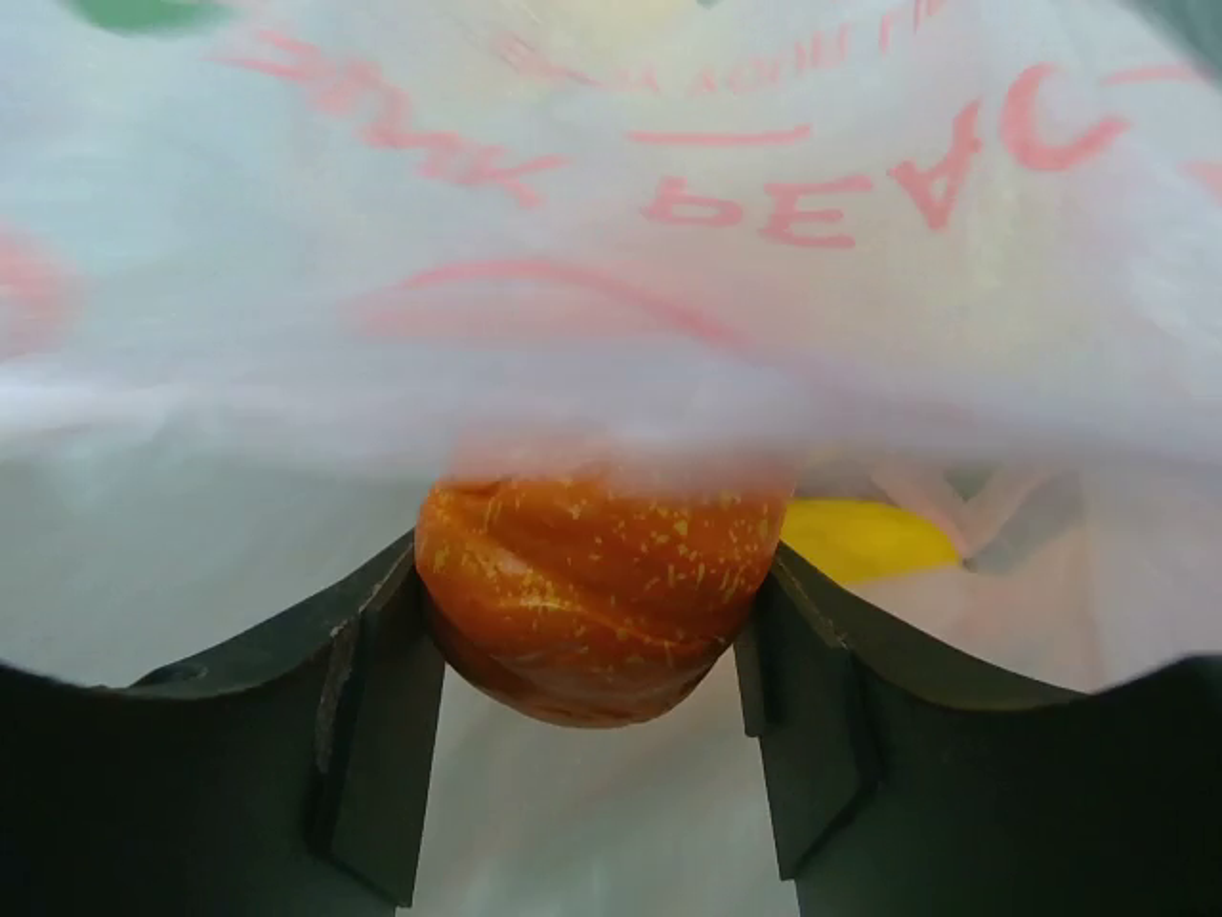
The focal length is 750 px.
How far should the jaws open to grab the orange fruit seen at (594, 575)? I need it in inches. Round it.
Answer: I'd estimate 2 inches.
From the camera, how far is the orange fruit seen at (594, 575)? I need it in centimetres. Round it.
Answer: The depth is 10 centimetres.
